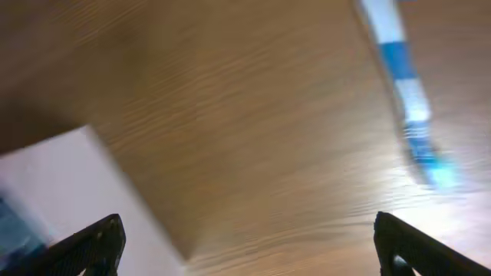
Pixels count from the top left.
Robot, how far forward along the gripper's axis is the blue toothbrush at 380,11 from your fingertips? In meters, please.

0.146

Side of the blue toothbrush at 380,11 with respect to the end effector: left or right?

right

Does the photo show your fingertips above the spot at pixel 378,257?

yes

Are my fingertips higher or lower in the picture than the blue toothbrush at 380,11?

lower

